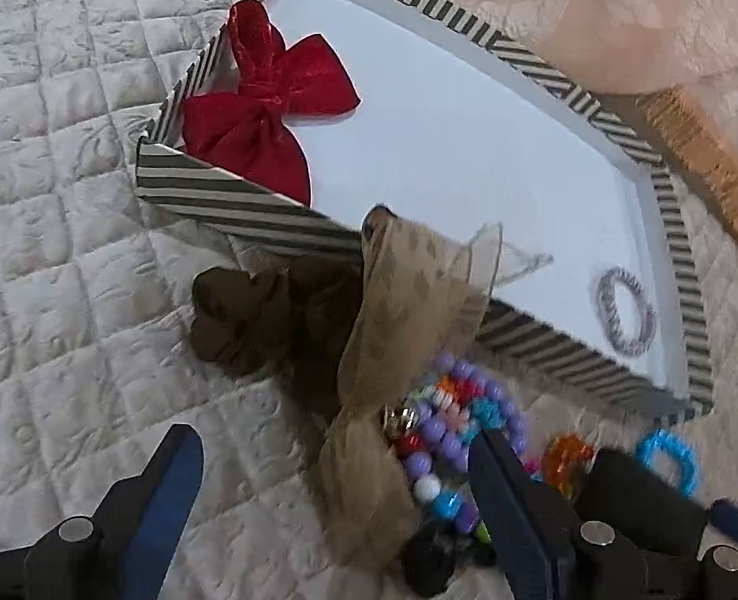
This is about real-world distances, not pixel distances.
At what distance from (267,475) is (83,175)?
0.139 metres

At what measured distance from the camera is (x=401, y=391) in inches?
5.41

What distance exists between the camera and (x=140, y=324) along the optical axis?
15.5 cm

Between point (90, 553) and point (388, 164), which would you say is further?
point (388, 164)

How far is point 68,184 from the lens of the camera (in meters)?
0.165

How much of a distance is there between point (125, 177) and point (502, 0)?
35.7 centimetres

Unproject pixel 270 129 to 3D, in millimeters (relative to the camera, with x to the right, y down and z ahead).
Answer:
(-41, -73, 196)

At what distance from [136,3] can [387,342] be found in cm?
25.1

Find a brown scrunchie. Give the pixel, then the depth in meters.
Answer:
(254,312), 0.145 meters

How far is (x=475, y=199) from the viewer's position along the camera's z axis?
25.6 centimetres

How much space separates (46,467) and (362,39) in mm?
285

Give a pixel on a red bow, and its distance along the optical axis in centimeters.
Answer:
(273, 107), 19.7 centimeters

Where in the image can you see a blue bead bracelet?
(666, 458)

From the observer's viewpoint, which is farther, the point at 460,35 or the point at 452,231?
the point at 460,35

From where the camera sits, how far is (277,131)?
197mm

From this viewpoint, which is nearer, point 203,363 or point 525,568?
point 525,568

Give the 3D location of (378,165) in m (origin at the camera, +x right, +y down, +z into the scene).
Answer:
(0.005, -0.066, 0.234)

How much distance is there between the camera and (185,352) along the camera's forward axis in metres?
0.158

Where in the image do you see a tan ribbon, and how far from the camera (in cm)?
(395, 308), 12.4 cm

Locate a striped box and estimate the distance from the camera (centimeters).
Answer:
(254,202), 16.3 centimeters

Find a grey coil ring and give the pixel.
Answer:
(625,308)

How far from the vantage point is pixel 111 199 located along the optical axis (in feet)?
0.560

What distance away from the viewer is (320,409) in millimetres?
171
